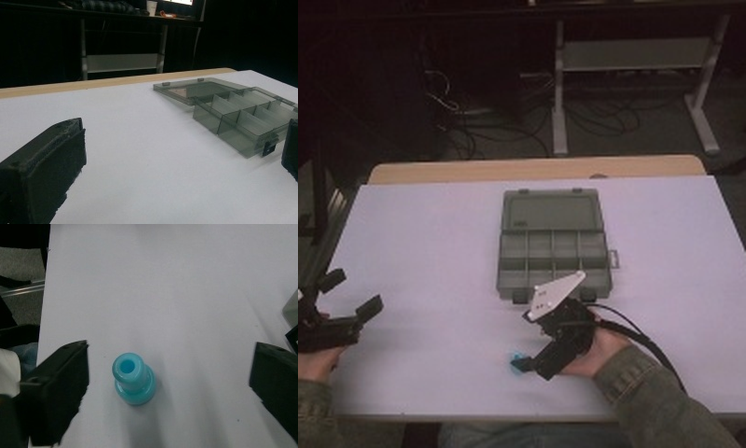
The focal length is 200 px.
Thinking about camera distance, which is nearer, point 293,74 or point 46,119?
point 46,119

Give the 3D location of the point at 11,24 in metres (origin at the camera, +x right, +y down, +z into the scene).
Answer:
(-0.837, -0.534, 1.296)

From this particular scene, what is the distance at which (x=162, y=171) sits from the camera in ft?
0.826

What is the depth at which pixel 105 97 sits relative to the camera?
41.4 centimetres

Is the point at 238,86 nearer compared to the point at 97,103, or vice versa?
the point at 97,103

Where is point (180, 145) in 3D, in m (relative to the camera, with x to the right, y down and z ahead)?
(0.047, 0.049, 0.299)

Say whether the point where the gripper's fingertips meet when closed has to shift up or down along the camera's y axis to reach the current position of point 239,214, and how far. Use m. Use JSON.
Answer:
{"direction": "down", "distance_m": 0.102}

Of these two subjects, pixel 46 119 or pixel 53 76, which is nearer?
pixel 46 119

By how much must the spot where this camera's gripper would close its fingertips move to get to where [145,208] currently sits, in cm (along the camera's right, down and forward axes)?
(-2.3, 9.1, 9.4)

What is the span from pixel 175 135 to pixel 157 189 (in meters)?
0.110

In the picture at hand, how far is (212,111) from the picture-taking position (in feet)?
1.057

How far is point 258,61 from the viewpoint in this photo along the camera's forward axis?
3.322 feet

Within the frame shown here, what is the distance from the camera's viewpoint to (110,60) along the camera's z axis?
1.548 m

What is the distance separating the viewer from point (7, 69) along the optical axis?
1.393 m

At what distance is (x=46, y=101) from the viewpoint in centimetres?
38.0

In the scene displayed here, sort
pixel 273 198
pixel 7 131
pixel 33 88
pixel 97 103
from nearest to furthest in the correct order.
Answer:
pixel 273 198, pixel 7 131, pixel 97 103, pixel 33 88

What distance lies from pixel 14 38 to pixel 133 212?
1507mm

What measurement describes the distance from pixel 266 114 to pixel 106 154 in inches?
10.95

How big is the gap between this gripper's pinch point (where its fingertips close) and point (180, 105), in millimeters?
303

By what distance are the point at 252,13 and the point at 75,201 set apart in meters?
1.198

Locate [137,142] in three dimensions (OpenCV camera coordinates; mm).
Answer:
(-16, 44, 297)

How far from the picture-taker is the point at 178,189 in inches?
9.03

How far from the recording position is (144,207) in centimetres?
20.6

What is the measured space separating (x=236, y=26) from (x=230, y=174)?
113.1 cm

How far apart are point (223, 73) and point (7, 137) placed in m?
0.582

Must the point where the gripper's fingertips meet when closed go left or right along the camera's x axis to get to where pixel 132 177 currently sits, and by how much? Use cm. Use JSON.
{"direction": "left", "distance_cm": 3.8}

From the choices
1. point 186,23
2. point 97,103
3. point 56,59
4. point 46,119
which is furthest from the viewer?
point 56,59
